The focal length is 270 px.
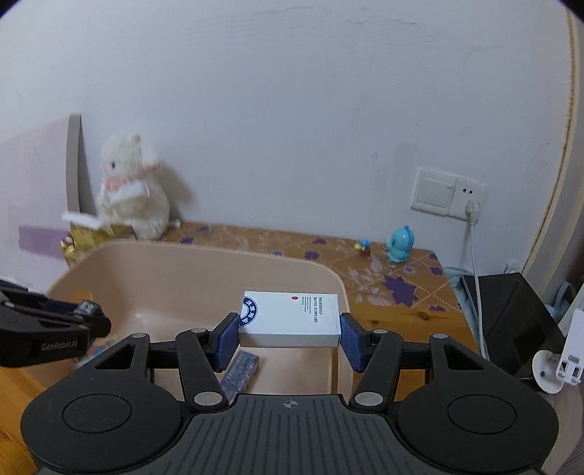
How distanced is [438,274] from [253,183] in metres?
0.414

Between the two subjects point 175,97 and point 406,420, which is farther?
point 175,97

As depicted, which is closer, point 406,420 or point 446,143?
point 406,420

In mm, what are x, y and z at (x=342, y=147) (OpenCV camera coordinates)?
(94, -203, 478)

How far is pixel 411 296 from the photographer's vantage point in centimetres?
42.6

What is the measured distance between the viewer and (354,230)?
56.5cm

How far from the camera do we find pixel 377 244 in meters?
0.564

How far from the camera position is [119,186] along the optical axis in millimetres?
438

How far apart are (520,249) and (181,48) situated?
36.16 inches

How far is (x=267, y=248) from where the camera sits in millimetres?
523

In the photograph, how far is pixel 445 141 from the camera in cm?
44.0

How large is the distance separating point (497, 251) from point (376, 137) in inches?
16.65

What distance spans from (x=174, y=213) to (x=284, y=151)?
0.970ft

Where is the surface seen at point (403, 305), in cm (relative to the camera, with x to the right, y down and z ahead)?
(17.8, 8.1, 40.7)

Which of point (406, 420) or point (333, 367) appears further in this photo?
point (333, 367)

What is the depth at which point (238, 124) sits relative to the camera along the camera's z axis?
474mm

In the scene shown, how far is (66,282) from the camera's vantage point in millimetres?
230
